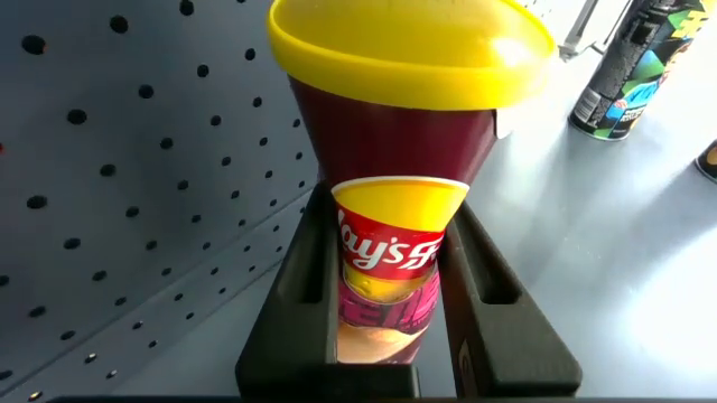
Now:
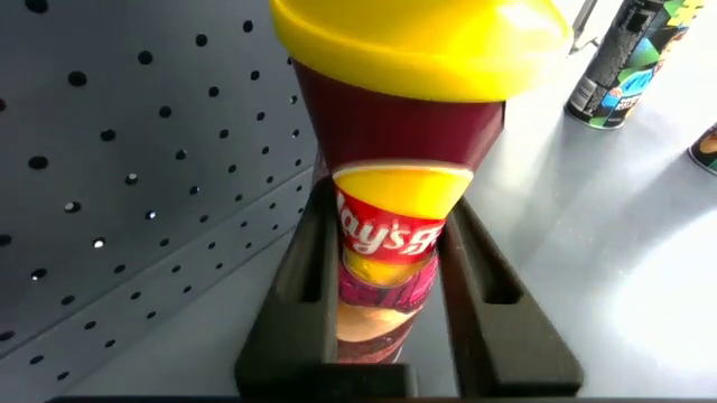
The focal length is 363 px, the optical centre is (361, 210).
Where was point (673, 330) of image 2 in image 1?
[688, 352]
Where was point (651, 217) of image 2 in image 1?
[659, 232]
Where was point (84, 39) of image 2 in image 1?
[83, 76]
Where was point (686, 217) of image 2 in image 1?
[695, 231]
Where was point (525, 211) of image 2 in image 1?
[532, 227]
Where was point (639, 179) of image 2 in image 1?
[645, 192]
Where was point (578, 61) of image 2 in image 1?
[579, 72]
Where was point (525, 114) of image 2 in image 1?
[529, 126]
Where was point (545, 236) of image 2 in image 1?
[552, 254]
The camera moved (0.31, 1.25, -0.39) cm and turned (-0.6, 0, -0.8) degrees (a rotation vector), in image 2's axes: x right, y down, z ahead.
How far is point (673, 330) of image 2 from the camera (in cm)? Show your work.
Match in image 1: (688, 352)
Lens distortion: small
Corrected for the turn = (688, 352) rotated by (0.6, 0, 0.8) degrees = (685, 352)
Disparity in y = 352 - 330 = 22 px
Pixels from centre = 352 - 210 = 142 px
Depth = (focal length * move down - pixels from centre * move ahead) / disparity = (363 * 1.25 - 142 * (-0.39)) / 22 = (453.75 - (-55.38)) / 22 = 509.13 / 22 = 23.1 cm
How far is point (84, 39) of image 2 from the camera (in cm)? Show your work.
Match in image 1: (83, 76)
Lens distortion: small
Corrected for the turn = (83, 76) rotated by (0.6, 0, 0.8) degrees = (84, 68)
Disparity in y = 68 - 39 = 29 px
Pixels from centre = 68 - 210 = -142 px
Depth = (focal length * move down - pixels from centre * move ahead) / disparity = (363 * 1.25 - (-142) * (-0.39)) / 29 = (453.75 - 55.38) / 29 = 398.37 / 29 = 13.7 cm
